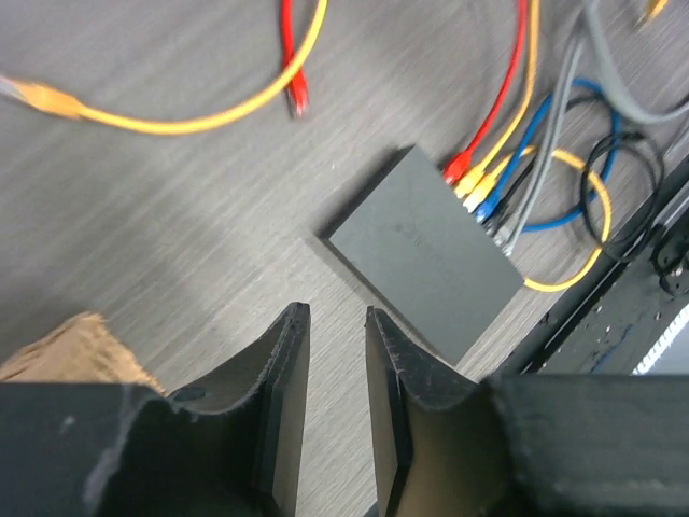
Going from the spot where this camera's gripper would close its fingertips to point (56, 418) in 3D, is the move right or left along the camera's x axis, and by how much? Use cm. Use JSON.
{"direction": "left", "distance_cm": 1.9}

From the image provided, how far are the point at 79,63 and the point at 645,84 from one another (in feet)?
1.689

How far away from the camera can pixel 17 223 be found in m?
0.256

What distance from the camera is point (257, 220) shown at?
310mm

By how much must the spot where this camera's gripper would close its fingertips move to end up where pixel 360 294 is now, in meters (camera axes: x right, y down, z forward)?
(0.015, 0.009, 0.198)

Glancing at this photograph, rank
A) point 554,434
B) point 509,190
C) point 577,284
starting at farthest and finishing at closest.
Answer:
1. point 577,284
2. point 509,190
3. point 554,434

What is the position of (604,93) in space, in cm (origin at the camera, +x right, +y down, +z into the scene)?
(25.4, -16.5, 41.0)

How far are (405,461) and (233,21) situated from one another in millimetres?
310

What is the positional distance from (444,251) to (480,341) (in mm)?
114

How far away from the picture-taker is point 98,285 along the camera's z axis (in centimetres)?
27.7

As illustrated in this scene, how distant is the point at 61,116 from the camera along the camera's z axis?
25.8 centimetres

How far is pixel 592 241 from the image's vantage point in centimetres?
43.7

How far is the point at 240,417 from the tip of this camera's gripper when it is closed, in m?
0.098

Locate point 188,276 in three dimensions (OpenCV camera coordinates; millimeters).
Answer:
(-110, 11, 297)

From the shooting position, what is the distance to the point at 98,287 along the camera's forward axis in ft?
0.907

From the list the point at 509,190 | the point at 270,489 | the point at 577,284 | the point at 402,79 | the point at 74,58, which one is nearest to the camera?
the point at 270,489

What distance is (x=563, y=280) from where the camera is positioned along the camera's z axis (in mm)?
427

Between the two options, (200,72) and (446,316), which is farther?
(446,316)

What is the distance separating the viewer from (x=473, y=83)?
36.3 centimetres

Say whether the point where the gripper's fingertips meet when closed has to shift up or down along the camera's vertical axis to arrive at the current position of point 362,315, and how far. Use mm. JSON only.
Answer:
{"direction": "down", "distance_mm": 26}

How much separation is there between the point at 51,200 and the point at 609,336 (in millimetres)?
528

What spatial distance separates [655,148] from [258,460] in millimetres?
541

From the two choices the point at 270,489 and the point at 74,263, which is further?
the point at 74,263

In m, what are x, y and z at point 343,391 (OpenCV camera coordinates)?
(-0.001, 0.109, 0.352)

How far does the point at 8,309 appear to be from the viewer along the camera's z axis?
0.260 metres

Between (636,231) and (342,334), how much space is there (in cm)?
35.1

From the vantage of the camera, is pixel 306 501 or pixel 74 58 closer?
pixel 74 58
